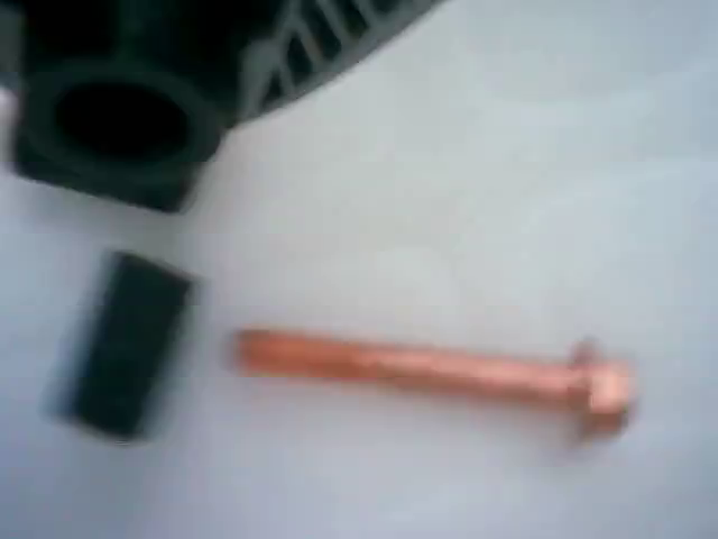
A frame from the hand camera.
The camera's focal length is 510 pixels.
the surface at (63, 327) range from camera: 22.2 centimetres
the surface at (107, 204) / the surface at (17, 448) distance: 11.0 centimetres
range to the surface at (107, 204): 22.7 centimetres
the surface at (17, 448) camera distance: 21.5 centimetres
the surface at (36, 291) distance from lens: 22.0 centimetres
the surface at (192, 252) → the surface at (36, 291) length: 6.6 centimetres
